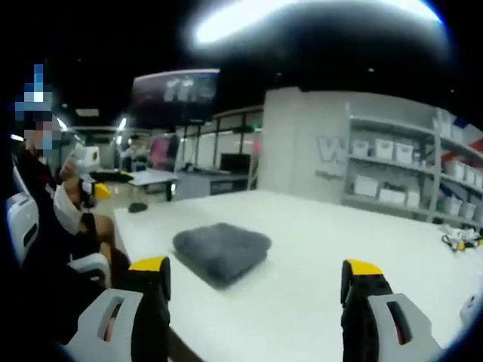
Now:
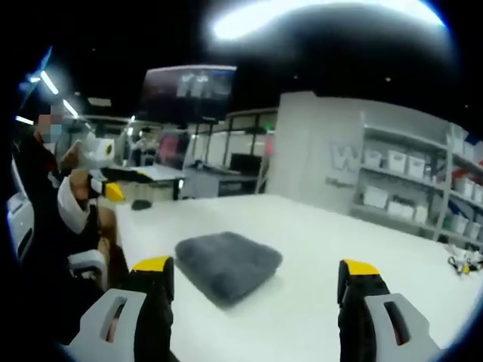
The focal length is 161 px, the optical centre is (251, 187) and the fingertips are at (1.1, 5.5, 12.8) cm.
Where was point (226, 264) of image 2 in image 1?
[220, 250]
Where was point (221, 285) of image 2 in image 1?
[216, 268]
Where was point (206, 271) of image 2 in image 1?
[201, 256]
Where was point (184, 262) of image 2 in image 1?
[181, 252]
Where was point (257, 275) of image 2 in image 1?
[249, 258]
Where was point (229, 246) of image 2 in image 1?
[222, 235]
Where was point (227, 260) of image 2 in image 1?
[221, 246]
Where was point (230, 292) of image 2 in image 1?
[224, 274]
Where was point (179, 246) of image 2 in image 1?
[176, 237]
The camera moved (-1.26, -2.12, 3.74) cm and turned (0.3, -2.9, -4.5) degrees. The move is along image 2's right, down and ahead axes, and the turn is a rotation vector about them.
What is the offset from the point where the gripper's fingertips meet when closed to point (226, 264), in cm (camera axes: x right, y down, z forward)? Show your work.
In image 1: (220, 250)
Lens distortion: too large to triangulate
Depth by eye ~ 28.6 cm
Right of the camera ~ -4.8 cm
Down from the camera ~ 14.9 cm
From the fingertips = (right, down, depth) - fingertips = (-4.8, 14.9, 28.6) - (1.1, 5.5, 12.8) = (-5.9, 9.4, 15.8) cm
Would the fingertips close on that exact spot? no
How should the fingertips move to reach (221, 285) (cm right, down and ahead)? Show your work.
In image 1: (216, 268)
Lens distortion: too large to triangulate
Depth by eye ~ 23.8 cm
Right of the camera ~ -5.2 cm
Down from the camera ~ 16.9 cm
From the fingertips = (right, down, depth) - fingertips = (-5.2, 16.9, 23.8) - (1.1, 5.5, 12.8) = (-6.3, 11.4, 11.0) cm
Would the fingertips close on that exact spot? no
